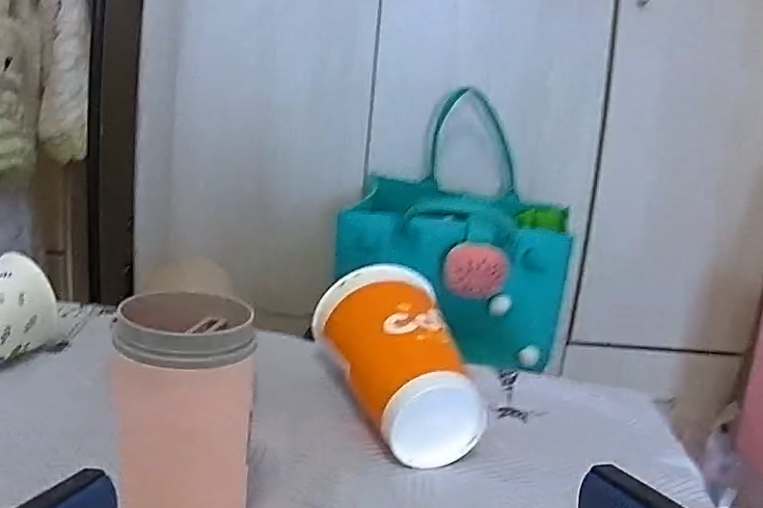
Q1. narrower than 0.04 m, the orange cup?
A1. Nope

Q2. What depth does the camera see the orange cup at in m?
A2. About 0.440 m

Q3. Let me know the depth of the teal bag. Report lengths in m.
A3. About 0.840 m

